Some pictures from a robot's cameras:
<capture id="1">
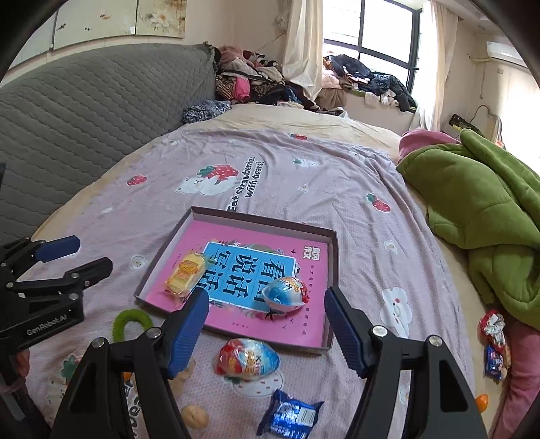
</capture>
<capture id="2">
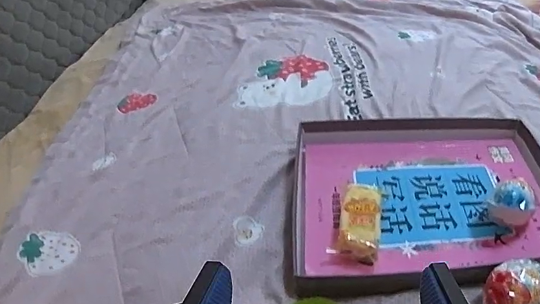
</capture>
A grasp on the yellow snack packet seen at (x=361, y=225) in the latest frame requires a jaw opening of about 3.9 cm.
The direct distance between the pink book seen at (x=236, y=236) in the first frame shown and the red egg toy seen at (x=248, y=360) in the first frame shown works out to 24.4 cm.
